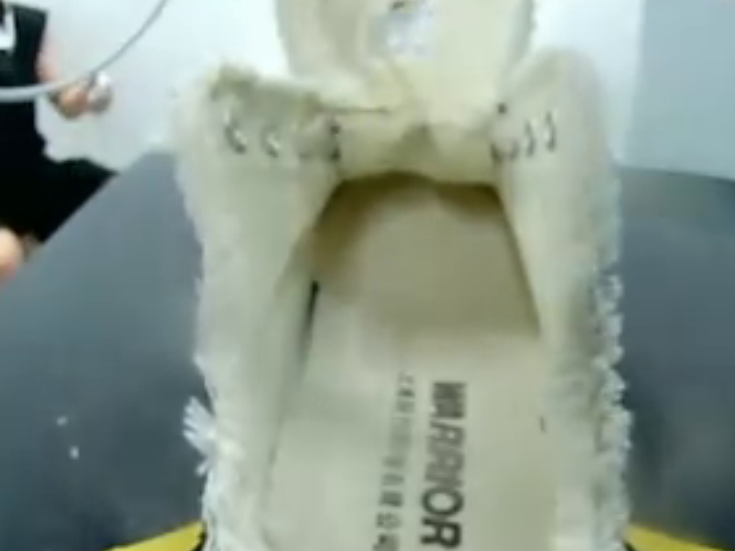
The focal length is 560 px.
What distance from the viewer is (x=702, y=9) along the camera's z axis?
29.1 cm

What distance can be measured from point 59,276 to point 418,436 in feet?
0.720

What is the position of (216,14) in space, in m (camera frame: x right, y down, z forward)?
(-0.439, -0.752, 1.435)

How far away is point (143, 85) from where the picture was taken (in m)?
1.551

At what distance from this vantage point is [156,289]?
0.778ft

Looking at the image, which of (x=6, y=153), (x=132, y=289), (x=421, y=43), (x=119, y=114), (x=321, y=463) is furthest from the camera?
(x=119, y=114)

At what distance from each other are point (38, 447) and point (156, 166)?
29.3cm

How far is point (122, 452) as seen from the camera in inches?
5.97

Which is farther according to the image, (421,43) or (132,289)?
(132,289)

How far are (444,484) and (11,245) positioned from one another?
1.189 m

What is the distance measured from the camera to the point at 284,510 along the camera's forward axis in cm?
10.7

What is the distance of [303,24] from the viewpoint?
176 mm

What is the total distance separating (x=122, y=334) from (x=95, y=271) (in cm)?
6.8

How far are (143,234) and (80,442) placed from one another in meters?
0.159

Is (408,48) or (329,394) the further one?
(408,48)

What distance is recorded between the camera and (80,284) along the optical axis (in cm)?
24.7

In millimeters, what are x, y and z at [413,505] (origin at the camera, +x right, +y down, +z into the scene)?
(9, 48, 110)

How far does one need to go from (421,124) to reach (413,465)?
0.109 metres

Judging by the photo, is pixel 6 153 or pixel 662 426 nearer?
pixel 662 426

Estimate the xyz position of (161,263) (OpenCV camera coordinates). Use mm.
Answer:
(-100, -7, 259)

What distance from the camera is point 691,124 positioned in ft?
1.096

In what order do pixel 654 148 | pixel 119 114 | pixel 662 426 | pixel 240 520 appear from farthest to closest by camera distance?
pixel 119 114 → pixel 654 148 → pixel 662 426 → pixel 240 520

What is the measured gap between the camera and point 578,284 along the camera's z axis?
3.66 inches
